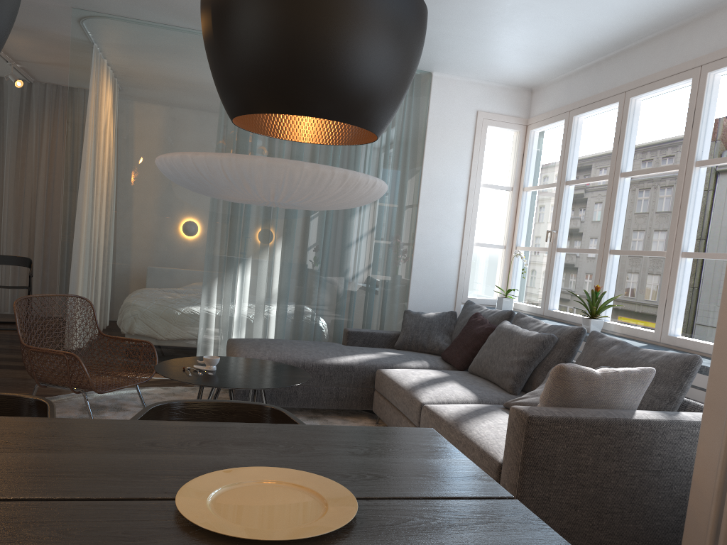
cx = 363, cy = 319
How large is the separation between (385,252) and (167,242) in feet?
6.01

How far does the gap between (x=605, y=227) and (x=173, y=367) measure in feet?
10.1

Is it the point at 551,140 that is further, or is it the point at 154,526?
the point at 551,140

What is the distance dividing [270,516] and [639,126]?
29.3 metres

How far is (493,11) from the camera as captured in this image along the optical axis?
3.98 meters

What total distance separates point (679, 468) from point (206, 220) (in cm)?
387

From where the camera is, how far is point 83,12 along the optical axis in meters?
4.70

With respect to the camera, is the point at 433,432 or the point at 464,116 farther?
the point at 464,116

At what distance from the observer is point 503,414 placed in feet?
10.6

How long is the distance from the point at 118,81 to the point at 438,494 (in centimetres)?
455

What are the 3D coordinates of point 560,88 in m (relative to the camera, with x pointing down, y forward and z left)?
(-1.91, 5.18, -1.62)

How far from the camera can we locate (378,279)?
5.52 meters

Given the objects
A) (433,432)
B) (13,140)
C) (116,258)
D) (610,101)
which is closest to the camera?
(433,432)

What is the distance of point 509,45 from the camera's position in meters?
4.57

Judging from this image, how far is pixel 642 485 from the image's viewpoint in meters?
2.54

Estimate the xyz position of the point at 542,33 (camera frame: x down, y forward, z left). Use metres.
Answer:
(-1.95, 4.27, -1.22)

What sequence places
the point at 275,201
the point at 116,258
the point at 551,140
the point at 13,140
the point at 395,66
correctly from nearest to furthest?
1. the point at 395,66
2. the point at 275,201
3. the point at 116,258
4. the point at 13,140
5. the point at 551,140

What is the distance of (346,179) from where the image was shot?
3.53 meters

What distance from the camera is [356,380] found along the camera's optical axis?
172 inches

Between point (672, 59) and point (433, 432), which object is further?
point (672, 59)

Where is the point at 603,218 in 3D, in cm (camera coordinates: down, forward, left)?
(-72, 448, -171)

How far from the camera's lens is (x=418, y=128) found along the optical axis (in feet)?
17.8

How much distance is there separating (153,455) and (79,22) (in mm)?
4425
